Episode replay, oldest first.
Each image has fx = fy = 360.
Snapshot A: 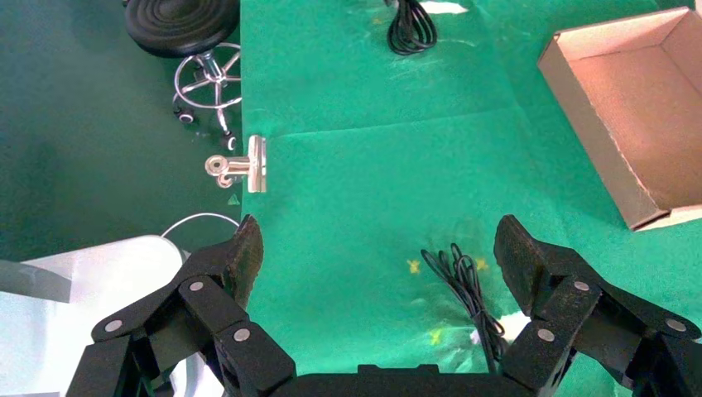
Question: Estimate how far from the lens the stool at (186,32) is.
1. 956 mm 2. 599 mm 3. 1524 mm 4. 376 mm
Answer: 1

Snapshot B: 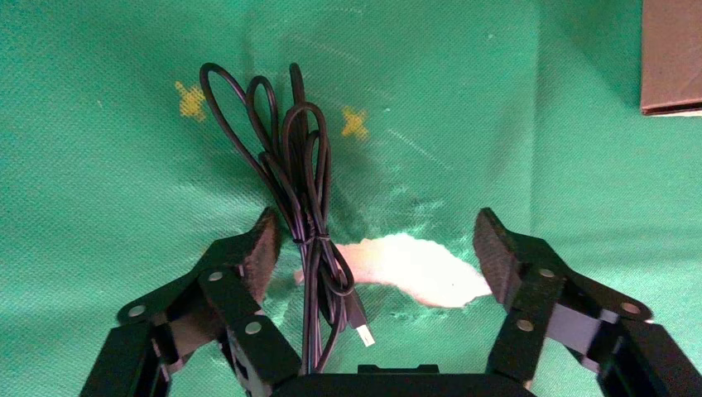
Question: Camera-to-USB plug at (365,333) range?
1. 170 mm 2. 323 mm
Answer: 1

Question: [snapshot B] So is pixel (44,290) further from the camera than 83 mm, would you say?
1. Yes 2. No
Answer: 1

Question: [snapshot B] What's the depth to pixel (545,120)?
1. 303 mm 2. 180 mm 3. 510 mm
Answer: 2

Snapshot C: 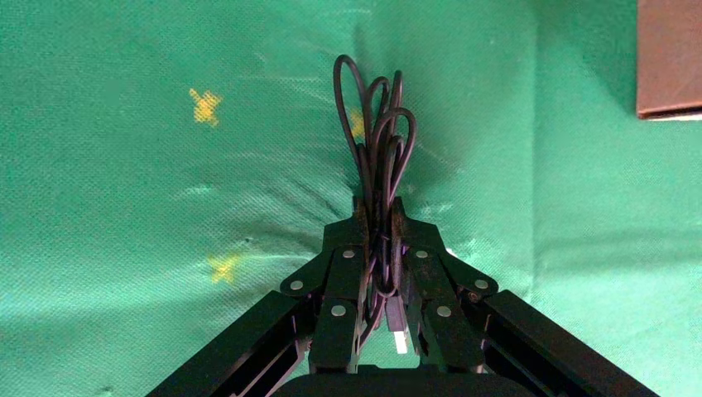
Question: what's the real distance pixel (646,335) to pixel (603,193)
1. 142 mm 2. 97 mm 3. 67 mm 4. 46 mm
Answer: 2

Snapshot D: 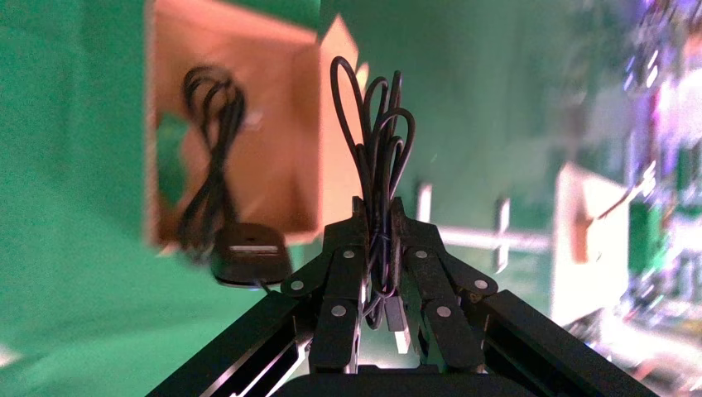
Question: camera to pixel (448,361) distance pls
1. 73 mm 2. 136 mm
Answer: 1

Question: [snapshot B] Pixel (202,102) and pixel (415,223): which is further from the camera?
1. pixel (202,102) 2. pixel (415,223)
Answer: 2

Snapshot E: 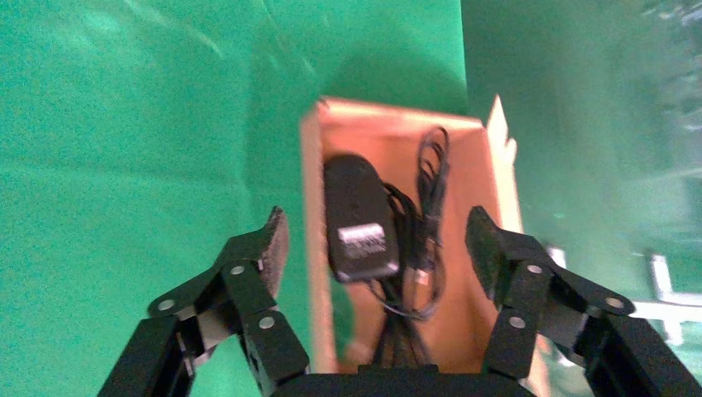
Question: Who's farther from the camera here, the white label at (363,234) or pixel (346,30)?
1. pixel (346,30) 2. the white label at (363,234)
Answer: 1

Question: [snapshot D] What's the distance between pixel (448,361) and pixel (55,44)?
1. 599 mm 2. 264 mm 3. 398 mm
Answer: 3

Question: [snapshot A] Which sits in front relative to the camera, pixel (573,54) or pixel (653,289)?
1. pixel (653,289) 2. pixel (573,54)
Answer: 1

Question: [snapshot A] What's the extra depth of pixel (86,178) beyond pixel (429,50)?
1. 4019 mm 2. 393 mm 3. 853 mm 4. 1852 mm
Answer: 3

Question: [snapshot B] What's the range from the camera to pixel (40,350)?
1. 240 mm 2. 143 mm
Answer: 2

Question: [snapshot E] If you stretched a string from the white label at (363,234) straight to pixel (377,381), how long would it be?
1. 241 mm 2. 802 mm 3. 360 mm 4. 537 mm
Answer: 1

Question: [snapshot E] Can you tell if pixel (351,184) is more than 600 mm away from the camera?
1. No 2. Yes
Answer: 1

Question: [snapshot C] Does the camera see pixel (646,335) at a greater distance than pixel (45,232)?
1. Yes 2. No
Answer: 1

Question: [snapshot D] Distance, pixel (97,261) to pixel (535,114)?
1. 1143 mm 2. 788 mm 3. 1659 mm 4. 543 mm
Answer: 1

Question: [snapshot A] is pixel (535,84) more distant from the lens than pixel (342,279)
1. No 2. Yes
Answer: 2

